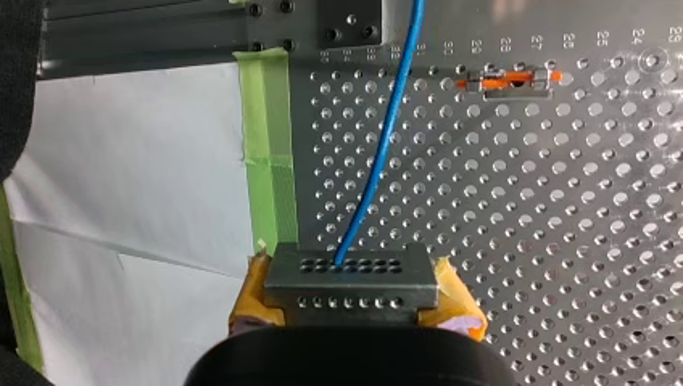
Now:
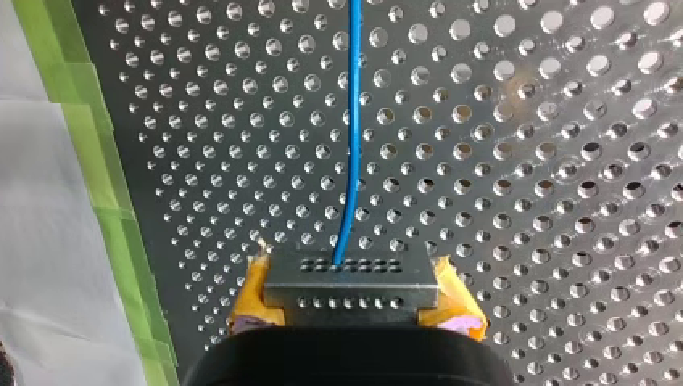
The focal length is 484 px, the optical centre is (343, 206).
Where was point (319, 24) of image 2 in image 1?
[479, 279]
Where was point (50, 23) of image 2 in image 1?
[276, 236]
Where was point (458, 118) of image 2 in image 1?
[571, 353]
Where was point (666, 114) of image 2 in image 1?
out of view
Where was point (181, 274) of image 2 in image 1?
out of view
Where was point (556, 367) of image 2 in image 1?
out of view
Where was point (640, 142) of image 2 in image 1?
out of view
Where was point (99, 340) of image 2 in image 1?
out of view
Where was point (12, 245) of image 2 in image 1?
[171, 369]
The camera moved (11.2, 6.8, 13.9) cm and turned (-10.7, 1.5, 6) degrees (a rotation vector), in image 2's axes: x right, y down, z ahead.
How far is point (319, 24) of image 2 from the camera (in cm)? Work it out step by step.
In image 1: (479, 279)
Lens distortion: small
Corrected for the turn = (479, 279) rotated by (10.7, -1.5, -6) degrees = (466, 174)
Parallax in y = 174 - 24 = 150 px
Pixels from centre = 174 - 206 = -32 px
Depth = (focal length * move down - pixels from centre * move ahead) / parallax = (484 * 6.8 - (-32) * 13.9) / 150 = (3291.2 - (-444.8)) / 150 = 3736 / 150 = 24.9 cm
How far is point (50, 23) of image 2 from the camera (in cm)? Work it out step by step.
In image 1: (276, 236)
Lens distortion: small
Corrected for the turn = (276, 236) rotated by (10.7, -1.5, -6) degrees = (261, 153)
Parallax in x = 261 - 50 = 211 px
Pixels from centre = 261 - 343 = -82 px
Depth = (focal length * move right - pixels from centre * move ahead) / parallax = (484 * 11.2 - (-82) * 13.9) / 211 = (5420.8 - (-1139.8)) / 211 = 6560.6 / 211 = 31.1 cm
